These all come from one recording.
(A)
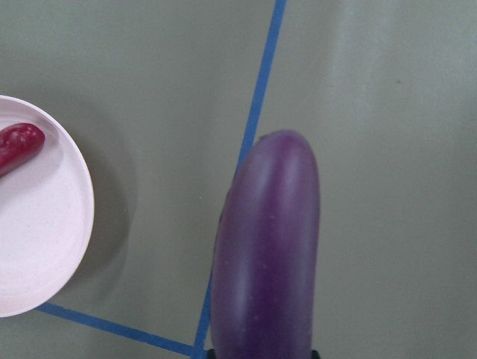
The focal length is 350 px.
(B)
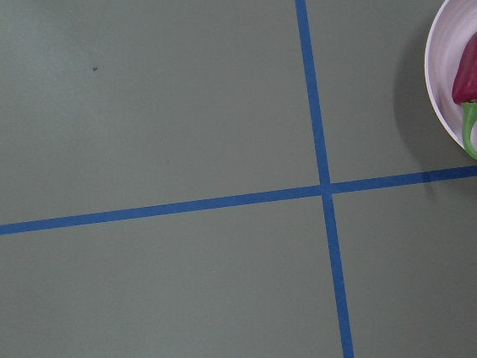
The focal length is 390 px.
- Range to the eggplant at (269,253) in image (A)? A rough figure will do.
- 15 cm
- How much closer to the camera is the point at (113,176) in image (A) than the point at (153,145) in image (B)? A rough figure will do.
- 7 cm
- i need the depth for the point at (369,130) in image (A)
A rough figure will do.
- 31 cm
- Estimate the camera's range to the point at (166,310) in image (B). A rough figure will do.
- 40 cm
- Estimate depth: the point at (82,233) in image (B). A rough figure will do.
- 41 cm
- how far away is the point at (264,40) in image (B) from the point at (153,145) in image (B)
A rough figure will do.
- 15 cm
